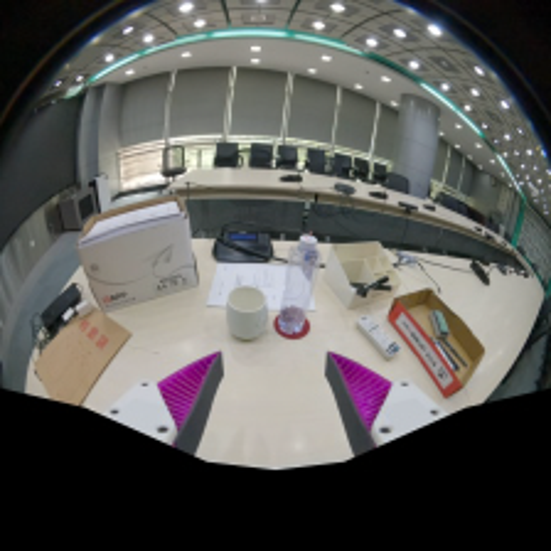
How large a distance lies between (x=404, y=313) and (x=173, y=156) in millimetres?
4975

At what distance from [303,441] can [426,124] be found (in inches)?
194.60

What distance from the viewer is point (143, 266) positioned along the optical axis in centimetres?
46.2

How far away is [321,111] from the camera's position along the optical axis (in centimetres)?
405.2

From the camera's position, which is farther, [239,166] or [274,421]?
[239,166]

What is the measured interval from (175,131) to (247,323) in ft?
16.508

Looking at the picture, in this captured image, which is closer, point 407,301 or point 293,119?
point 407,301

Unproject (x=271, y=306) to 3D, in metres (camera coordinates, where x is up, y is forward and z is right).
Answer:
(-0.085, 0.567, -0.013)

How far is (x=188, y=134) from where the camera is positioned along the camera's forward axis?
3.701 meters

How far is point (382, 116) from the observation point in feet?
13.788

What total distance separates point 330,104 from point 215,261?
550.9cm

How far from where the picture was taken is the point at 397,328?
522 mm

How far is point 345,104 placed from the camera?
3.955 meters

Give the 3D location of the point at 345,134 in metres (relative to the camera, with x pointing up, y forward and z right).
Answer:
(3.642, 4.491, 1.785)

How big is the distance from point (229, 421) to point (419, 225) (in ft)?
9.012

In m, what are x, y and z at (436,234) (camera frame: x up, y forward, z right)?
(0.549, 2.336, 2.226)

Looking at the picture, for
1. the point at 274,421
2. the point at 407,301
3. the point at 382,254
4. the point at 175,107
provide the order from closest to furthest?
1. the point at 274,421
2. the point at 407,301
3. the point at 382,254
4. the point at 175,107

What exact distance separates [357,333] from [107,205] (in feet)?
14.635

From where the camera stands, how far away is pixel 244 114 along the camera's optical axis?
3.787 metres

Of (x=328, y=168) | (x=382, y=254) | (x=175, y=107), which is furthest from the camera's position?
(x=328, y=168)

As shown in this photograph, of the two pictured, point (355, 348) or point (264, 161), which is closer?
point (355, 348)

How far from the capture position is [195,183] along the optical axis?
1.648 m

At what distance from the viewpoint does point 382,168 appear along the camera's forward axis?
5.021 meters
